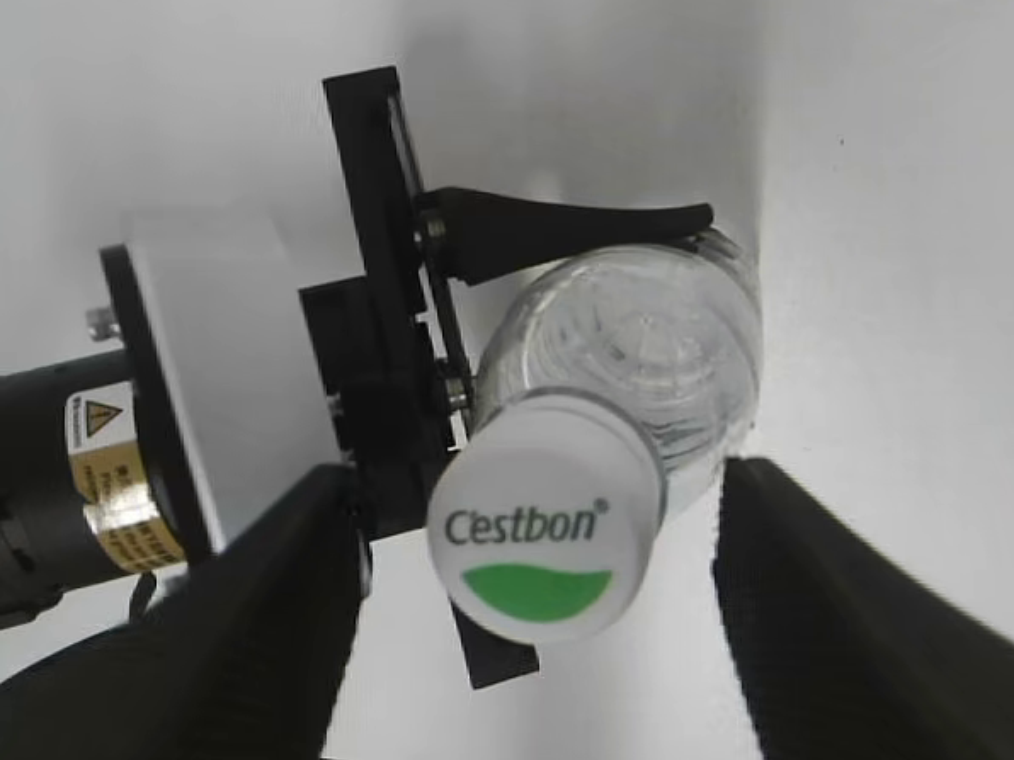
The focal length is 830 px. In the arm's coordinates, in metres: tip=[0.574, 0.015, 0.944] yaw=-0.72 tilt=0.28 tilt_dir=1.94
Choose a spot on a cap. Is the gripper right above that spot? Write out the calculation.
Cap: pixel (545, 543)
Where the gripper would land: (540, 523)
Offset right in the picture ≈ 0.002 m
Offset up in the picture ≈ 0.002 m
Picture right, in the arm's axes = (cos(yaw), sin(yaw)) = (cos(-0.72), sin(-0.72)) = (0.752, -0.659)
Picture up, in the arm's axes = (-sin(yaw), cos(yaw)) = (0.659, 0.752)
Move = offset right * picture right + offset up * picture up = 0.002 * (0.752, -0.659) + 0.002 * (0.659, 0.752) = (0.003, 0.000) m
New position = tip + move = (0.574, 0.015) + (0.003, 0.000) = (0.577, 0.015) m
Distance to move = sqrt(0.003^2 + 0.000^2) = 0.003 m
Lined up (within 0.02 m)? 0.003 < 0.02, so yes
